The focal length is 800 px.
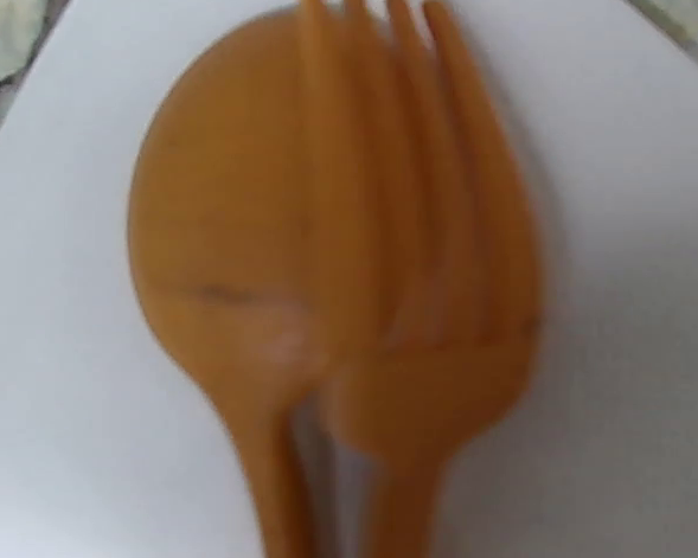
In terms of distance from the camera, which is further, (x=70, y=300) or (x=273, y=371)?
(x=70, y=300)

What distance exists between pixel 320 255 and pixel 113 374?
4.9 centimetres

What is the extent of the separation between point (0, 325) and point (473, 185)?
85mm

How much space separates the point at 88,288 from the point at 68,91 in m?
0.03

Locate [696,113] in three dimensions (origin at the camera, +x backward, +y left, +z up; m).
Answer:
(-0.073, -0.035, 0.017)

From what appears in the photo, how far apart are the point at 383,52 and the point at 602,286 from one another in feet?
0.11

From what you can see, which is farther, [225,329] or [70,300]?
[70,300]

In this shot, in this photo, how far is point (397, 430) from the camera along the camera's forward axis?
0.08 meters

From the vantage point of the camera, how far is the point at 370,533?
0.281ft

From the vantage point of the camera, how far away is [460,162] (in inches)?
3.07

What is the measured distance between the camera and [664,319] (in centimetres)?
7.7

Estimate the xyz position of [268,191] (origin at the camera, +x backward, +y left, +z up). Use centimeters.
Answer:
(-8.2, 0.8, 0.9)

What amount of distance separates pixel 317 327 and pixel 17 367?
6.8 centimetres

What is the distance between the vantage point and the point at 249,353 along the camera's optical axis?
8.3 cm

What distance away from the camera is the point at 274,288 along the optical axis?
81 millimetres

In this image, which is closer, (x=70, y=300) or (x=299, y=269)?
(x=299, y=269)

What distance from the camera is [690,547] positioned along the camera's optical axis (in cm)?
7.8

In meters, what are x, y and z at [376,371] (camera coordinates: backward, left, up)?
(-0.077, -0.003, -0.009)

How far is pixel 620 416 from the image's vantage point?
80 mm

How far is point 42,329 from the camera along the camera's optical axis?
11.8 cm
